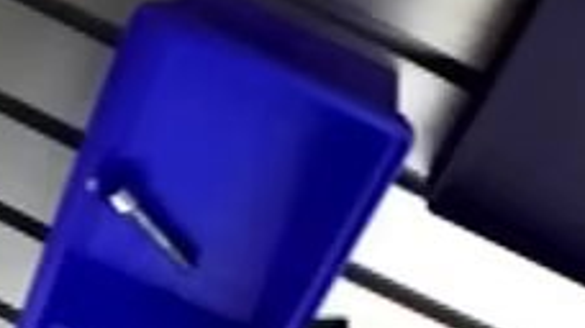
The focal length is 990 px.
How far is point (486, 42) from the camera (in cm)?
38.7
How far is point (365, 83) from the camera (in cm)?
35.1
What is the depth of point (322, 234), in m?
0.38
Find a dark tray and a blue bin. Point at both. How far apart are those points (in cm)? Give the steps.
Dark tray: at (576, 172), depth ~ 40.4 cm
Blue bin: at (247, 131), depth ~ 40.2 cm
Gap in the image plane ~ 13.6 cm
Depth gap = 40.4 - 40.2 = 0.2 cm
Total distance = sqrt(gap in the image plane**2 + depth gap**2) = sqrt(13.6**2 + 0.2**2) = 13.6 cm
